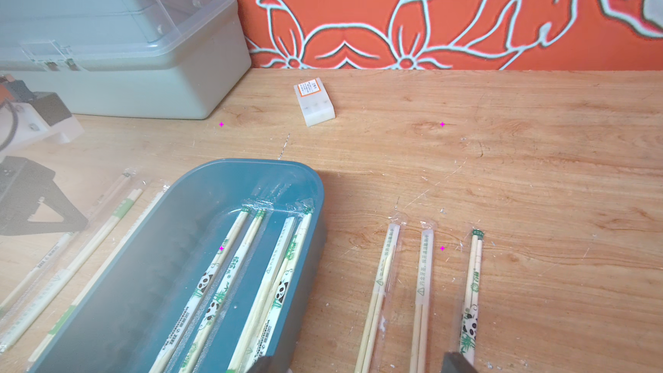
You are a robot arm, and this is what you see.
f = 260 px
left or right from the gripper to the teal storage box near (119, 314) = Left.
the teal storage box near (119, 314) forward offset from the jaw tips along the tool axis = 9.7 cm.
